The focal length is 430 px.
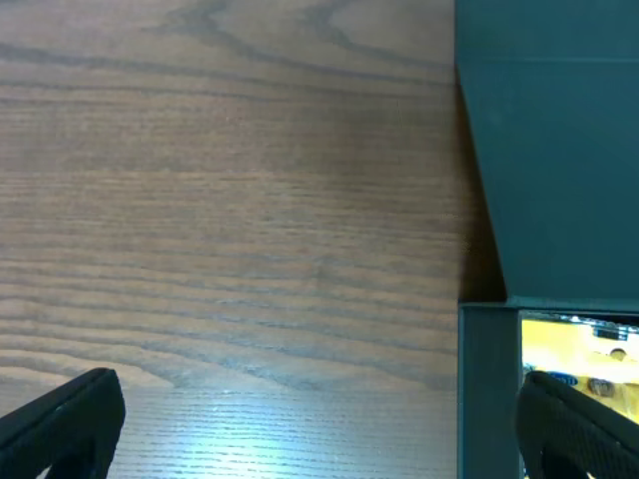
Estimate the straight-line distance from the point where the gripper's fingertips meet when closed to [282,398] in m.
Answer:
0.19

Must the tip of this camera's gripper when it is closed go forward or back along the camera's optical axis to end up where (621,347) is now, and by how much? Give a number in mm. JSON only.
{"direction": "forward", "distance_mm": 110}

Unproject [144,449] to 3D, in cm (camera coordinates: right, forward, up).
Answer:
(-11.0, 26.9, -13.2)

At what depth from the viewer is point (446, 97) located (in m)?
0.29

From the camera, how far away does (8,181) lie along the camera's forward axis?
29.4cm

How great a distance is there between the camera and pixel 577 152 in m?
0.24

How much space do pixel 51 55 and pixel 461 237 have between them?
314 mm

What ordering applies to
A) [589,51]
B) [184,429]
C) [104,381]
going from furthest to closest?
[589,51], [184,429], [104,381]

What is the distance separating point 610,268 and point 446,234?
96mm

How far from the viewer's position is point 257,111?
0.30 m

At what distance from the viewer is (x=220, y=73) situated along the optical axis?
300mm

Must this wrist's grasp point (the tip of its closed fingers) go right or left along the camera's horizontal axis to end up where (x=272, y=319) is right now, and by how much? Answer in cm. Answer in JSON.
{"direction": "left", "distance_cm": 2.8}

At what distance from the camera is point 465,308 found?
0.27 m

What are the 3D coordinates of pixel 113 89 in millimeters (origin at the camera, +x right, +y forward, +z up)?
(-145, 301, 105)

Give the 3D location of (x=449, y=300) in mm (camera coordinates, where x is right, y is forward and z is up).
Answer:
(83, 276, -39)

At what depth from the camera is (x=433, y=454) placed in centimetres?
26.4

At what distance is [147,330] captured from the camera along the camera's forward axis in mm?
279

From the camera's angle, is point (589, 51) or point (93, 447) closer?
point (93, 447)

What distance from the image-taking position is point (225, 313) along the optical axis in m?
0.28

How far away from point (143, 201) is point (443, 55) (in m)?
0.23

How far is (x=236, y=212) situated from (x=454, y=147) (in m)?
0.15

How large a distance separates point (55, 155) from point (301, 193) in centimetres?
17.4

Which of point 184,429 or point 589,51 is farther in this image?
point 589,51

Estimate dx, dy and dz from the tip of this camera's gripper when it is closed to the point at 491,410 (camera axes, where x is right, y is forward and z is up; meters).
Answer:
(0.091, 0.127, -0.054)

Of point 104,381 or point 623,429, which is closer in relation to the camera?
point 623,429

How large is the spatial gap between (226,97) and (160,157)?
6.2cm

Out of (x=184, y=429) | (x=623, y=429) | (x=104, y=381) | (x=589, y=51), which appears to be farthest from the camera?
(x=589, y=51)
